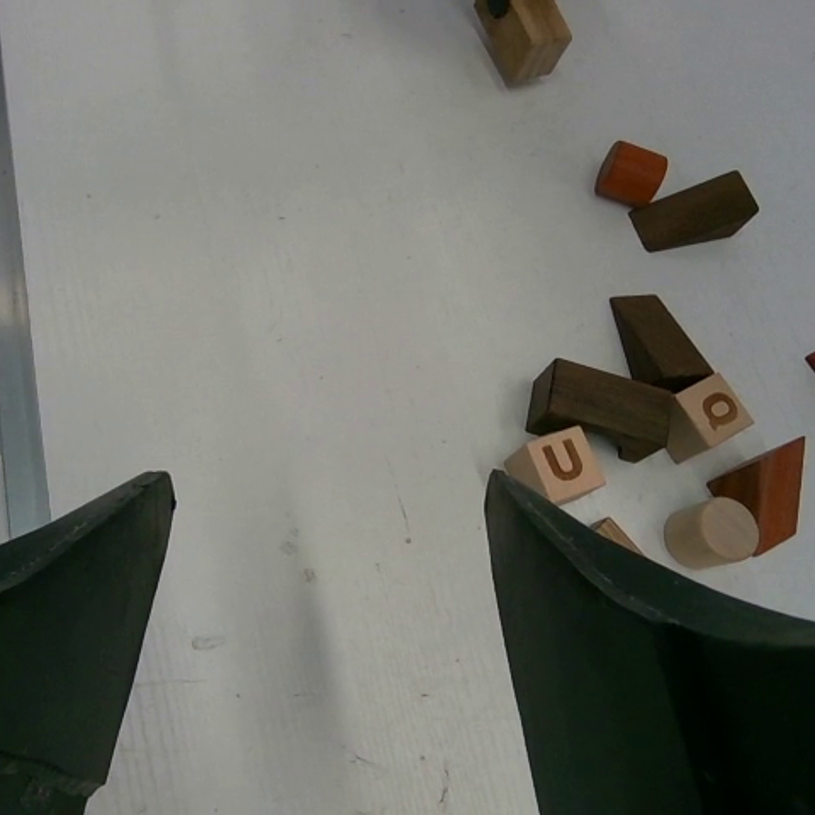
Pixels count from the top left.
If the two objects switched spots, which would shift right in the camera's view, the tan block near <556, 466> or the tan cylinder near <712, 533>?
The tan block.

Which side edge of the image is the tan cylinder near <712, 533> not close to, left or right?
Left.

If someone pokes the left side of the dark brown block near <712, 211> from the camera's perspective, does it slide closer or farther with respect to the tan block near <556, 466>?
Farther.

